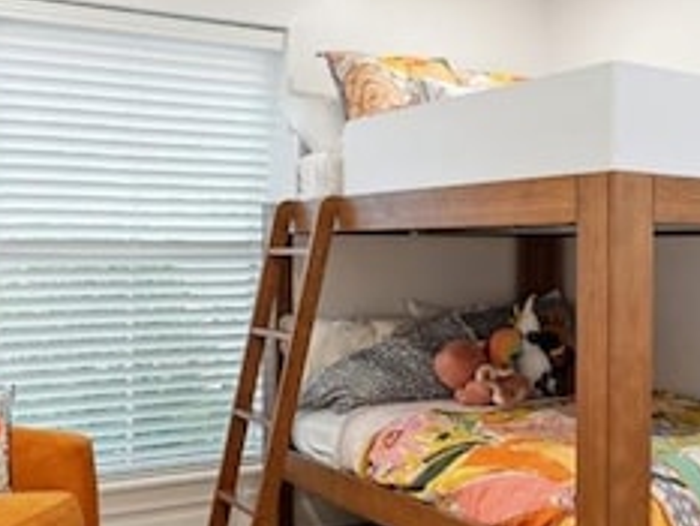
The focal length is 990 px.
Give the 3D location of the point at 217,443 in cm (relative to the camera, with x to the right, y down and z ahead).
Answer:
(-53, 74, 416)

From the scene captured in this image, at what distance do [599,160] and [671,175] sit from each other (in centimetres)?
22

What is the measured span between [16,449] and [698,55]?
3.00m

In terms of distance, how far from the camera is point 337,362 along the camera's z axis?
13.1 feet

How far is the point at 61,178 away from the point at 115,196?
0.21 meters

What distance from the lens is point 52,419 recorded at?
388 centimetres

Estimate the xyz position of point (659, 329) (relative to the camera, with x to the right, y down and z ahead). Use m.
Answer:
(1.36, 0.29, 4.22)

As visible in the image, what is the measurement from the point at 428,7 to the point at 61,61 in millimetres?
1651

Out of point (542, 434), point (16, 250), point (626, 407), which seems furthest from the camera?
point (16, 250)

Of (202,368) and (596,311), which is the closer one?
(596,311)

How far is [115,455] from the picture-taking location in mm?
3983

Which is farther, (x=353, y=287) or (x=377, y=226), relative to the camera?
(x=353, y=287)

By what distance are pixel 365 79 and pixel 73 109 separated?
114 cm

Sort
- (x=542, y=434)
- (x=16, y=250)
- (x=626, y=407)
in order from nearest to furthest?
1. (x=626, y=407)
2. (x=542, y=434)
3. (x=16, y=250)

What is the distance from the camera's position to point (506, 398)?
3.80m

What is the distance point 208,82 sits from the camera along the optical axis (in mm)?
4119

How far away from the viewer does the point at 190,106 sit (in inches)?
161

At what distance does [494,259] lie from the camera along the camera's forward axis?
183 inches

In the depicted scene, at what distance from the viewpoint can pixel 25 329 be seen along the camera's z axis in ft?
12.6

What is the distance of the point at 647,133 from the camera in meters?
2.35

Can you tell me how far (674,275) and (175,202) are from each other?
2105mm

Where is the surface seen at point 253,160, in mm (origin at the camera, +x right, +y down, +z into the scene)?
(-394, -434, 4219)

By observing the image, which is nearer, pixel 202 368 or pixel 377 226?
pixel 377 226
